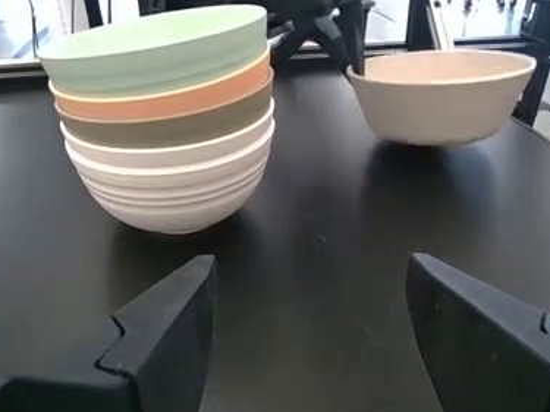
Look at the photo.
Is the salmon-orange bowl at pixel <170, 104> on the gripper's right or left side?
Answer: My answer: left.
